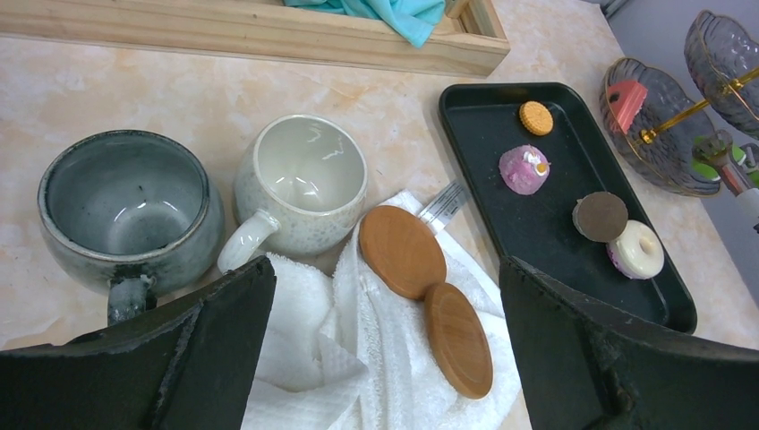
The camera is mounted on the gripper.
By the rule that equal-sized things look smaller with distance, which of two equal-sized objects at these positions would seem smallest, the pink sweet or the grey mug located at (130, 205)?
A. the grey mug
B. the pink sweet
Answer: B
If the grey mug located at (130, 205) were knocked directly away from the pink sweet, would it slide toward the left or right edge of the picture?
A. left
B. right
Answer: A
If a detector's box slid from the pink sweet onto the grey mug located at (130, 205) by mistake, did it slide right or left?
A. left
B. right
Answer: A
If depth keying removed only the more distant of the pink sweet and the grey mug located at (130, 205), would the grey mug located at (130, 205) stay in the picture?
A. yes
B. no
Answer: A
